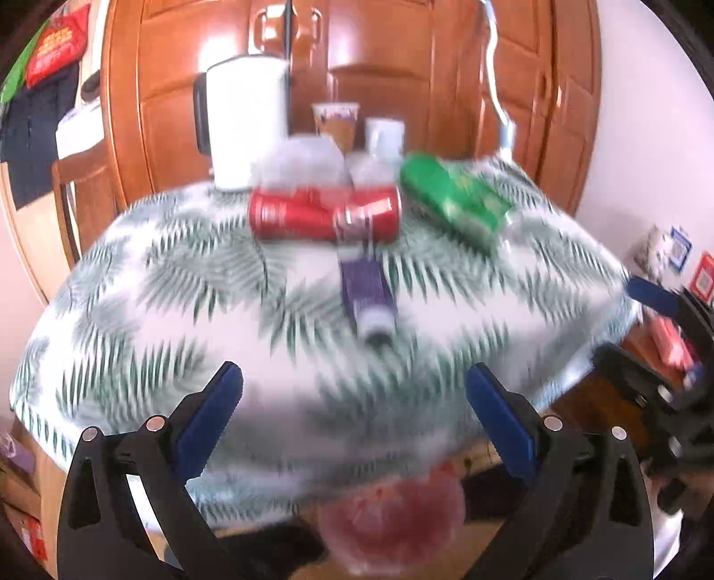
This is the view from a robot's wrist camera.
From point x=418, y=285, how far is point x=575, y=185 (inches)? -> The distance is about 43.8 in.
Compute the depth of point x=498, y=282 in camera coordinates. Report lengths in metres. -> Depth: 0.226 m.
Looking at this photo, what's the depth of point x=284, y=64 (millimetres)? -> Roughly 300 mm.
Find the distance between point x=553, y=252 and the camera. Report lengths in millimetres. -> Close to 276 mm.
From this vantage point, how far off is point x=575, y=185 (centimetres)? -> About 78.5 cm from the camera.
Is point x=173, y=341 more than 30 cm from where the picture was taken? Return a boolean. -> False
